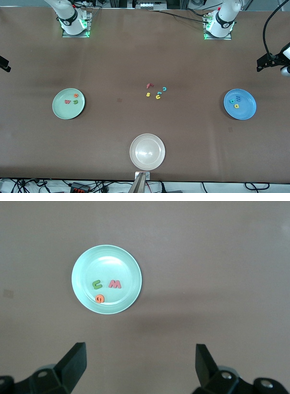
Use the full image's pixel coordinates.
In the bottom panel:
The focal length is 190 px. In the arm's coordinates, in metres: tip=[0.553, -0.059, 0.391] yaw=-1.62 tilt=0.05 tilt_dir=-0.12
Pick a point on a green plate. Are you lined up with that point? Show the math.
Green plate: pixel (107, 252)
Where the gripper would land: (149, 291)
Offset right in the picture ≈ -0.121 m
Offset up in the picture ≈ 0.114 m
Picture right, in the arm's axes = (cos(yaw), sin(yaw)) = (cos(-1.62), sin(-1.62)) = (-0.049, -0.999)
Picture up, in the arm's axes = (-sin(yaw), cos(yaw)) = (0.999, -0.049)
Move = offset right * picture right + offset up * picture up = -0.121 * (-0.049, -0.999) + 0.114 * (0.999, -0.049) = (0.120, 0.115) m
Goal = tip + move = (0.553, -0.059) + (0.120, 0.115) = (0.673, 0.056) m
Length of the move = sqrt(0.120^2 + 0.115^2) = 0.166 m
Lined up (within 0.02 m)? 0.166 >= 0.02, so no
